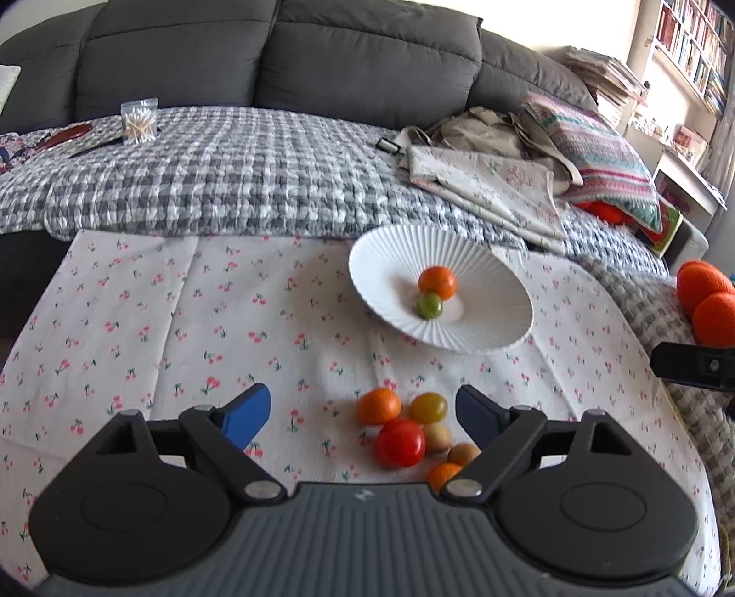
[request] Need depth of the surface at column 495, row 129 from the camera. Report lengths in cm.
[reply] 72.0 cm
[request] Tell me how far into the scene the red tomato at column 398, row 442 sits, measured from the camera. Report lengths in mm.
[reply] 232 mm
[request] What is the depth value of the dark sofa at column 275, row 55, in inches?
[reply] 27.6 in
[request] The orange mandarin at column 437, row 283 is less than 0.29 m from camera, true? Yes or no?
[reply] No
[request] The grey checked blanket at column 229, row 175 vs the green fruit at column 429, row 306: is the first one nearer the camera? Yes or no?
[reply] No
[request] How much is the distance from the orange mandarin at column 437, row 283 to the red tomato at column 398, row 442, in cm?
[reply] 19.4 cm
